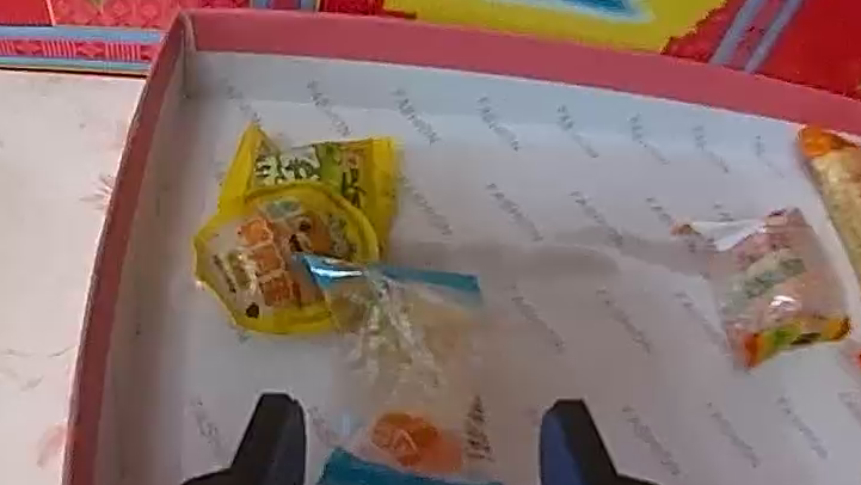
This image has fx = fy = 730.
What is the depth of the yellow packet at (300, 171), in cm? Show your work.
Actual size ≈ 4.5 cm
Edges: (233, 155), (396, 194)
Size in the image = sqrt((396 - 233)^2 + (194 - 155)^2) = 168 px
Depth = focal length * actual size / size in the image = 730 * 4.5 / 168 = 19.6 cm
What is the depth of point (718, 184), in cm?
23.7
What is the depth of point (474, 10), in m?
0.21
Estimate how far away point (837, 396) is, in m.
0.20
